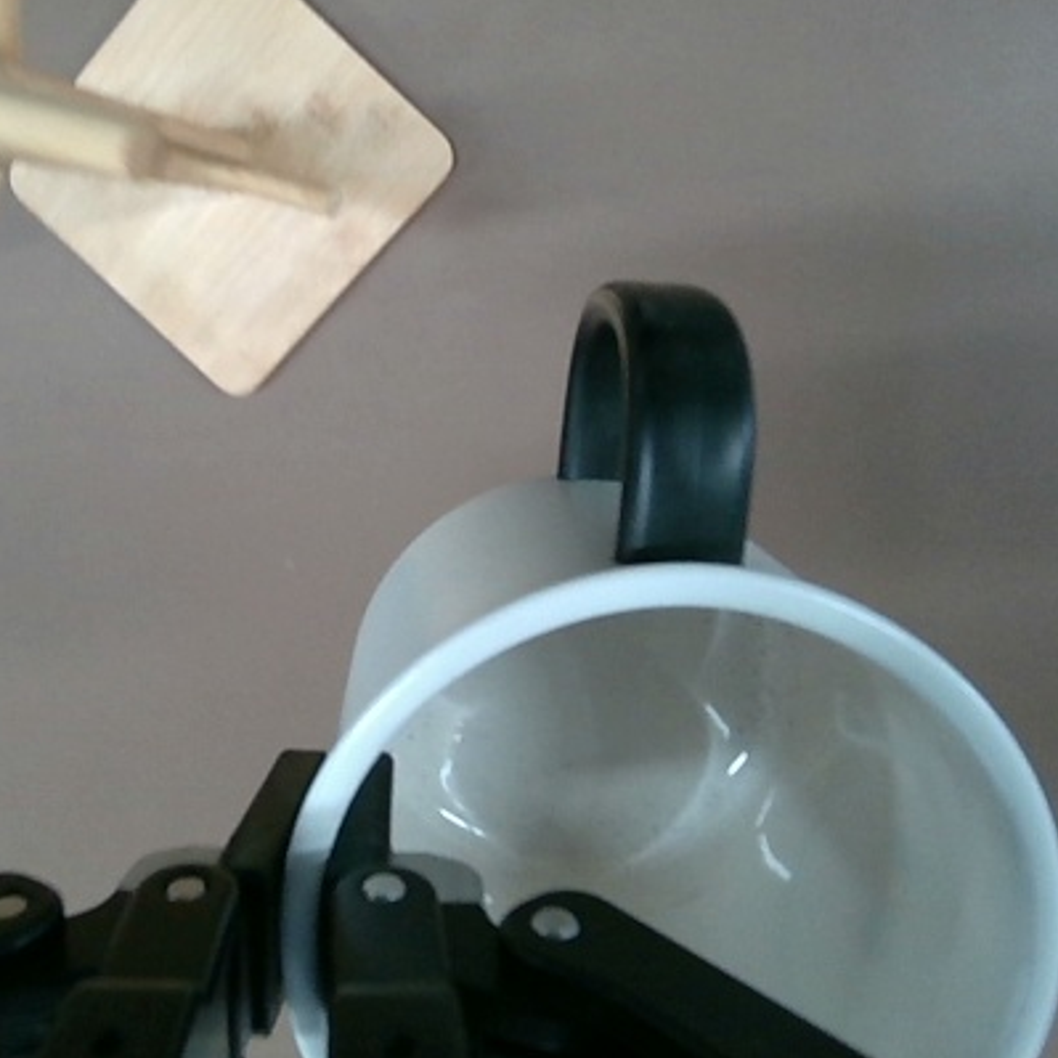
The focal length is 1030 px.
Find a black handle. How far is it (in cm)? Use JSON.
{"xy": [658, 417], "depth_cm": 11.9}
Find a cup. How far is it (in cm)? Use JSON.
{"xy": [624, 711], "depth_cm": 19.8}
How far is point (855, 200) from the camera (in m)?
0.457
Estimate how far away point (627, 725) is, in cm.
19.8
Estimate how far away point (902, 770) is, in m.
0.152
